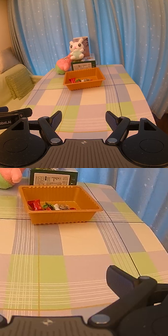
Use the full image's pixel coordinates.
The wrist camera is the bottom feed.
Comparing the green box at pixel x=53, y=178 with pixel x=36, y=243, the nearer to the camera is pixel x=36, y=243.
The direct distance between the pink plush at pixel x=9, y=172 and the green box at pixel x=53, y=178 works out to 201 mm.
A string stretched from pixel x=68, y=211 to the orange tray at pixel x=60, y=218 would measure 43 mm.
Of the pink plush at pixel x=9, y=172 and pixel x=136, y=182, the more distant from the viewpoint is pixel x=136, y=182.
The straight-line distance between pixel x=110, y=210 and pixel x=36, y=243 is 398 mm.
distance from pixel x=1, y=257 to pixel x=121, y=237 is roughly 421 mm
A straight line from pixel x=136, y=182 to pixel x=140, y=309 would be 1175 mm long.
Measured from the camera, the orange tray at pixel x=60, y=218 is 614 mm away.
